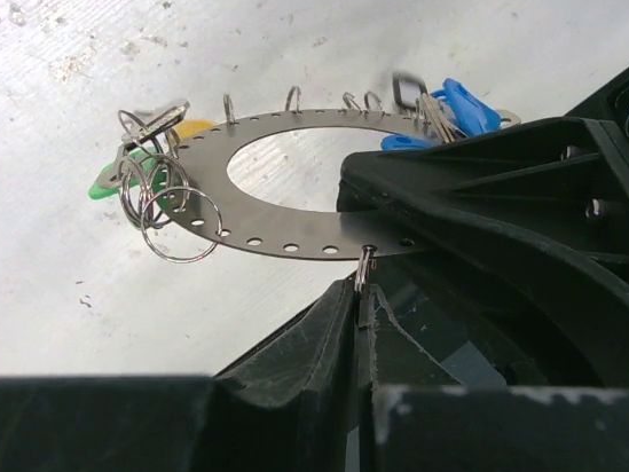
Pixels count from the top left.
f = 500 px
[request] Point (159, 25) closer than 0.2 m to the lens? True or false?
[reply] false
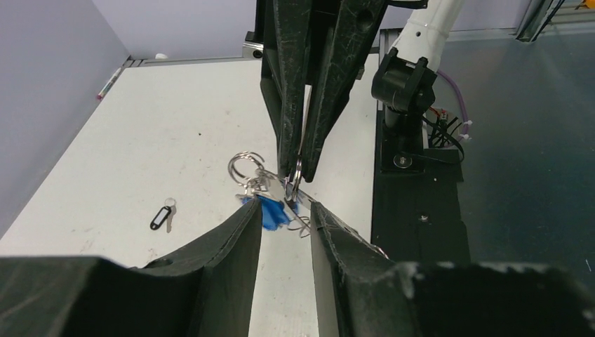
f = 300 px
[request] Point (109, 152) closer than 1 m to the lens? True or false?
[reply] true
